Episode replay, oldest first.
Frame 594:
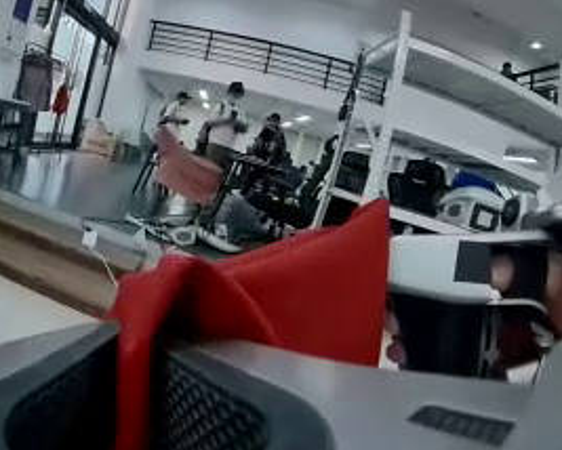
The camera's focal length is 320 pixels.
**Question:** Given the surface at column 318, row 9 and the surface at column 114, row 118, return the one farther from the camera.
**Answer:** the surface at column 318, row 9

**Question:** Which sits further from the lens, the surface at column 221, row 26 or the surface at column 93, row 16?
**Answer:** the surface at column 221, row 26

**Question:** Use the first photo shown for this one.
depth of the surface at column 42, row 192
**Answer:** 2.17 m

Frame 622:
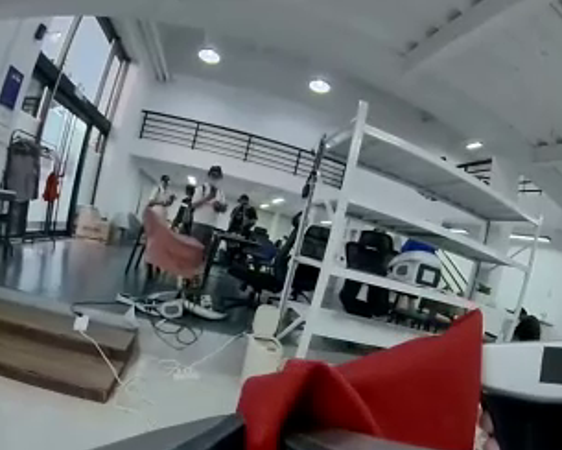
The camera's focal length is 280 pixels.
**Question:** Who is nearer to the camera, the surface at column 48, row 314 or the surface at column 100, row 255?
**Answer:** the surface at column 48, row 314

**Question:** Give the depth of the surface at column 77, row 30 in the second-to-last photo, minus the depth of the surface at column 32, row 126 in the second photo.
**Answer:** 0.70 m

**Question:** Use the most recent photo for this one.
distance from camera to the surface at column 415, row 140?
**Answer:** 7.08 m

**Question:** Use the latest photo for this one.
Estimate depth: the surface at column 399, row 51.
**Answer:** 2.21 m

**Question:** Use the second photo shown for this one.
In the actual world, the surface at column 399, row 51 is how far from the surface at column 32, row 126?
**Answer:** 4.47 m

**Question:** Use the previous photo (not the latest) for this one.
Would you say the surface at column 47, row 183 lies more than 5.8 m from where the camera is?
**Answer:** no

